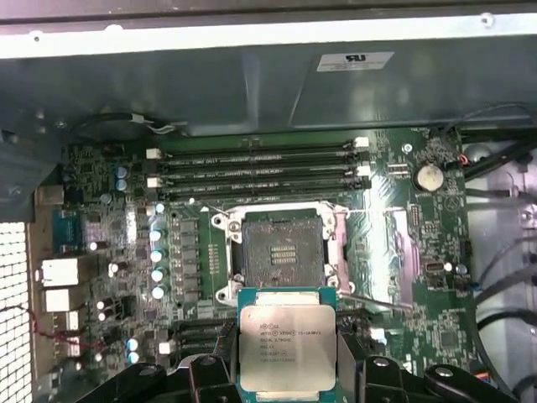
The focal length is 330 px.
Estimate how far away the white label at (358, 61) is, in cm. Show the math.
Real span ≈ 3.0 cm
Edge pixels: (318, 63), (388, 60)
Span in pixels = √((388 − 318)² + (63 − 60)²) = 70 px
Distance from the camera = focal length × real span / span in pixels = 330 × 3.0 / 70 = 14.1 cm
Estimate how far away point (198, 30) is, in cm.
10.0
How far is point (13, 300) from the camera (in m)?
0.194
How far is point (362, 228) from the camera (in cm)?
25.2
